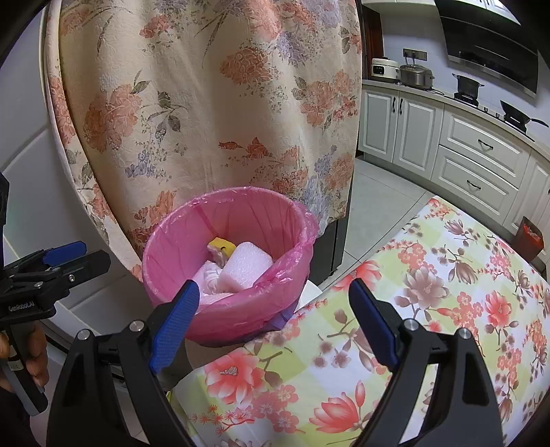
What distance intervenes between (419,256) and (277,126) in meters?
0.33

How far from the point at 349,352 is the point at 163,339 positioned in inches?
8.47

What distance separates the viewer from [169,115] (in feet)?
0.90

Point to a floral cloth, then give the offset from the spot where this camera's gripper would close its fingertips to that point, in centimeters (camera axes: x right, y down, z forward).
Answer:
(413, 309), offset (18.7, 7.6, 9.6)

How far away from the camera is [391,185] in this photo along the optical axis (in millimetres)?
1492

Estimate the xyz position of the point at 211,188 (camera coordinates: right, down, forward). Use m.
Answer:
(-0.119, -0.072, 0.388)

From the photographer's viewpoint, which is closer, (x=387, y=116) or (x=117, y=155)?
(x=117, y=155)

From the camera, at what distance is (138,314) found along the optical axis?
359 mm

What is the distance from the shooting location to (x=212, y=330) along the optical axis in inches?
8.23

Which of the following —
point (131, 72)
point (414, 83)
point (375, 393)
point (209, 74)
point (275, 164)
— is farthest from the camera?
point (414, 83)

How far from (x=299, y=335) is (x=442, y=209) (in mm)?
402

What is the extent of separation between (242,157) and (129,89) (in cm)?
24.1

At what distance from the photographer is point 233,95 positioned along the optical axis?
300mm

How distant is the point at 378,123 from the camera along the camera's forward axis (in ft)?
4.84

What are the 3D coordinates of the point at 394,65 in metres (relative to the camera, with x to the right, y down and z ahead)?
(0.993, -1.328, 1.156)

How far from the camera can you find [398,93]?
1162mm

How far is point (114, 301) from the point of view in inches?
12.51

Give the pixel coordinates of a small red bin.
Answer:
(531,236)

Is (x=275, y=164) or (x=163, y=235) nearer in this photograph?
(x=163, y=235)
